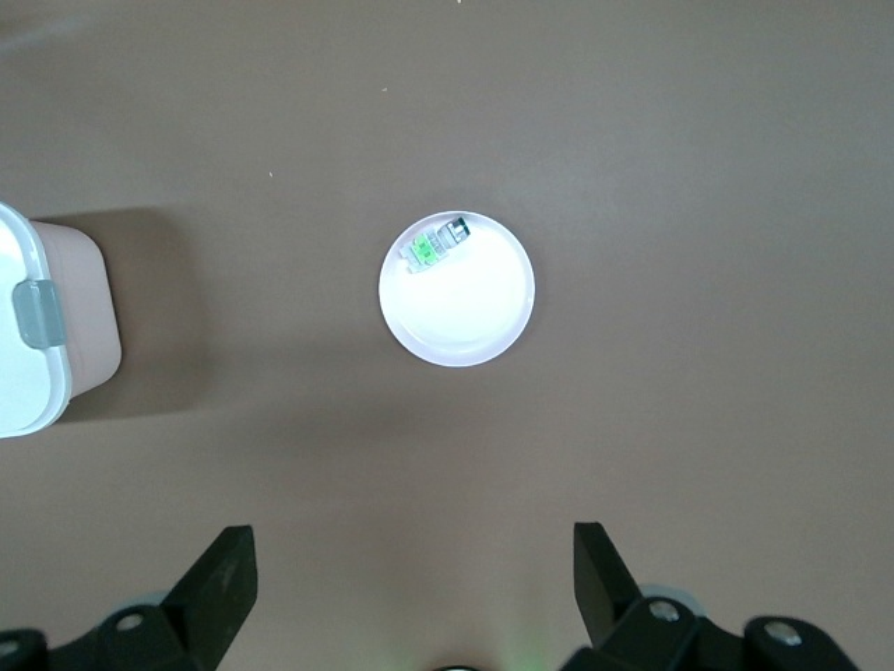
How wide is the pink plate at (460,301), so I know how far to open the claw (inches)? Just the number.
7.4
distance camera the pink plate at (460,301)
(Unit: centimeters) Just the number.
66.1
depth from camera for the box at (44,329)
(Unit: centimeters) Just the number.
52.0
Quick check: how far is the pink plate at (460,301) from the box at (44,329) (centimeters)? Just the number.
43.2
